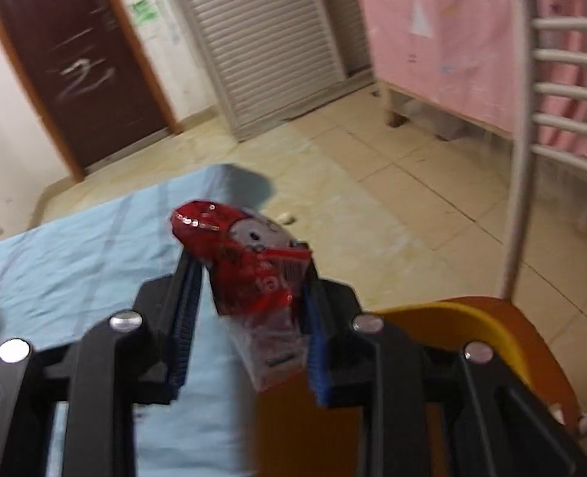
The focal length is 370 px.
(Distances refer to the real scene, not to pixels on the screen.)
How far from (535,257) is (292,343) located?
1.154 metres

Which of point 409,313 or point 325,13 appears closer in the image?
point 409,313

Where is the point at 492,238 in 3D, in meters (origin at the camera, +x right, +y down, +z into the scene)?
(0.656, 0.028, 1.108)

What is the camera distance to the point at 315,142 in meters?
1.865

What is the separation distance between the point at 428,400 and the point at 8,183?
2.619 m

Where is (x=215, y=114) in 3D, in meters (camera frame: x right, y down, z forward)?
(-0.554, -0.889, 2.540)

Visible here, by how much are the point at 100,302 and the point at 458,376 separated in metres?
0.263

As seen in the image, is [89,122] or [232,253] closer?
[232,253]

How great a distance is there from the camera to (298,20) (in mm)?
1817

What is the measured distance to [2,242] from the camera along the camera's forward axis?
0.385m

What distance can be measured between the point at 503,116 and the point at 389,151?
64.9 centimetres

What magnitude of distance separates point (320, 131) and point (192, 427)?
1.893m

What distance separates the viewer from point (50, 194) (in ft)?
7.750

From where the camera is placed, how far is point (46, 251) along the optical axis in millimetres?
337

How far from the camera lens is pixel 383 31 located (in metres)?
1.353

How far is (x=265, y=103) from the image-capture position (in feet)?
6.688

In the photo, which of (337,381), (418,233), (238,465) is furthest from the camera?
(418,233)

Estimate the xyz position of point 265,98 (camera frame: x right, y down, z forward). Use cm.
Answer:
(-15.4, -79.4, 201.7)

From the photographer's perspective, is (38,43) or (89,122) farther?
(89,122)

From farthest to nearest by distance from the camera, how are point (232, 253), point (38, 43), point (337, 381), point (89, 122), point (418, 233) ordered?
1. point (89, 122)
2. point (38, 43)
3. point (418, 233)
4. point (232, 253)
5. point (337, 381)

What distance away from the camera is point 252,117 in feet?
6.761

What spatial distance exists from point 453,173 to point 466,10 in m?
0.631

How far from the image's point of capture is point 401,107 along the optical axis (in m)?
1.676
